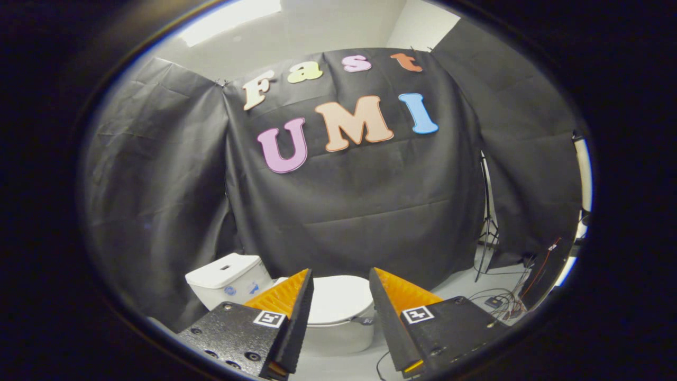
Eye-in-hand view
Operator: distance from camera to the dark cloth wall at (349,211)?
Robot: 75.6 cm.
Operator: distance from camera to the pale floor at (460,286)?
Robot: 59.4 cm.
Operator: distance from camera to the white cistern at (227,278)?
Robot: 30.9 cm.
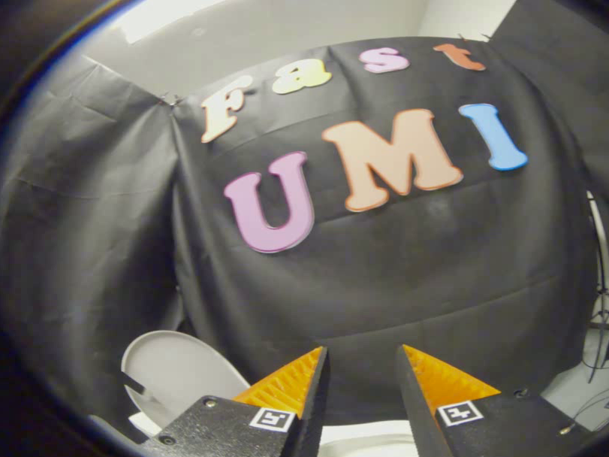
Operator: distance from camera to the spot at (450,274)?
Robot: 48.0 cm.
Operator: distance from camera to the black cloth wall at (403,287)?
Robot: 51.2 cm.
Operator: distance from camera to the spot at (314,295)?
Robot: 57.8 cm.
